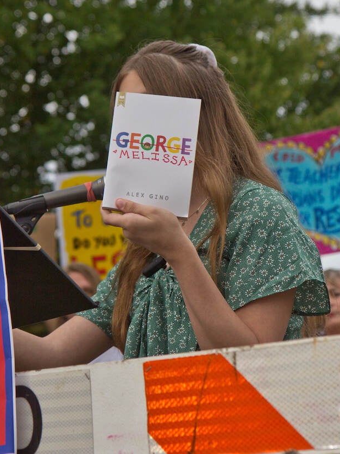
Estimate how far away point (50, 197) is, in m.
2.105
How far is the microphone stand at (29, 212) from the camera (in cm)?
212.3
